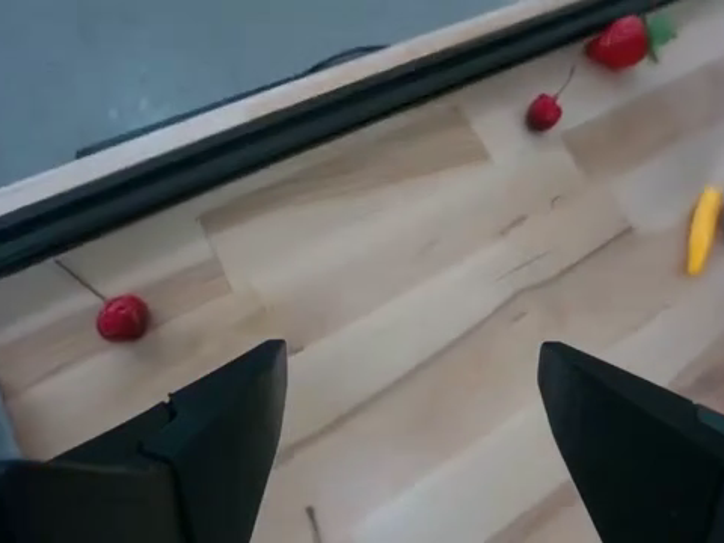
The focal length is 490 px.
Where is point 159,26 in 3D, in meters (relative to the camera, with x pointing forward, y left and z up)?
(1.195, 0.494, 0.597)

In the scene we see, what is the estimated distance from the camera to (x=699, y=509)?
0.061 metres

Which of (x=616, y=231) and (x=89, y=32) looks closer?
(x=616, y=231)

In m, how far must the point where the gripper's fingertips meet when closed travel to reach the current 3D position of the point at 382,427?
0.154

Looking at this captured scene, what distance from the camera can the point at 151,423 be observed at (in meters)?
0.067

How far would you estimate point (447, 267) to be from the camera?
27.8 cm

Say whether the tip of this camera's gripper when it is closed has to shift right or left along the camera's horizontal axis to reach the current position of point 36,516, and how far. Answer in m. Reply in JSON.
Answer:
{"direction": "left", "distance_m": 0.037}

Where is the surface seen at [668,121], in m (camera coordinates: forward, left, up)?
(0.338, -0.216, 0.106)

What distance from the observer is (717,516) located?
58 millimetres

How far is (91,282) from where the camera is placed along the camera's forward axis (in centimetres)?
23.8

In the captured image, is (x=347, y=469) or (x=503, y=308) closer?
(x=347, y=469)

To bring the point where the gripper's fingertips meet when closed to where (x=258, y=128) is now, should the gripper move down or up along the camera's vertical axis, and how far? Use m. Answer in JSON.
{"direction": "up", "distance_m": 0.095}

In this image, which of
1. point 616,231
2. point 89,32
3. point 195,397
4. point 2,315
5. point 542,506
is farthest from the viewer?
point 89,32

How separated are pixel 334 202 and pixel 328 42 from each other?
114.4cm

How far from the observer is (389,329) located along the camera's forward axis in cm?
26.3

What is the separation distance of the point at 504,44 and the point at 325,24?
1.113 meters

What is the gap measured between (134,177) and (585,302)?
259 mm

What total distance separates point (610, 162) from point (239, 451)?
320mm

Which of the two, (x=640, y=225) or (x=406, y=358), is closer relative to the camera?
(x=406, y=358)

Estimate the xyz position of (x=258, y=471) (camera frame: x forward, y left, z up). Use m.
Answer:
(0.087, 0.018, -0.036)

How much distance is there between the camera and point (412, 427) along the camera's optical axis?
0.254 meters

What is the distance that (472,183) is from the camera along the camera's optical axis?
0.294 m

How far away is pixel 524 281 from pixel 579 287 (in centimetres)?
3.7

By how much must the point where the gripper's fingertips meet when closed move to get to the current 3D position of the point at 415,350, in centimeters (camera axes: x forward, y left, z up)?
(15.4, -1.7, -2.3)

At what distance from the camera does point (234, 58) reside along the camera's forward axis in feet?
3.978

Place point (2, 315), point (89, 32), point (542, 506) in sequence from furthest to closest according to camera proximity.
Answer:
point (89, 32) → point (542, 506) → point (2, 315)

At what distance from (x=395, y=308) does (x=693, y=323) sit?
19.6cm
